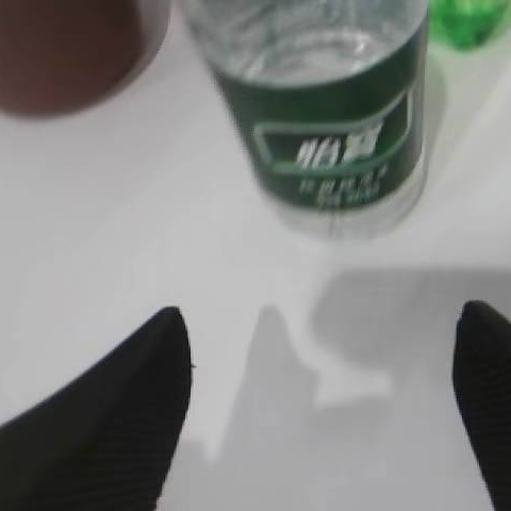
> What is the green bottle at pixel (467, 23)'s position relative to the fingertips, in the tool frame, in m? Just the number. Positive means left and down and forward.
[-0.051, -0.065, 0.092]
